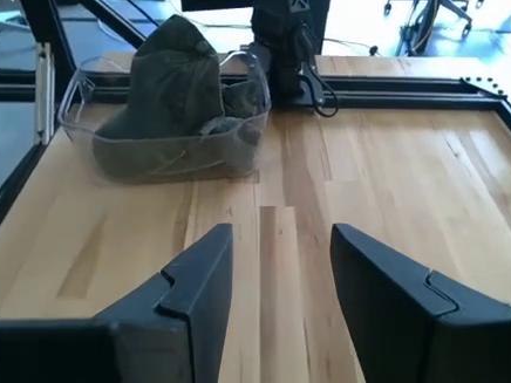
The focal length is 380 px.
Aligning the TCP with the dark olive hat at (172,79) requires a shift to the left.
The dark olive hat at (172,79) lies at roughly 0.49 metres from the camera.
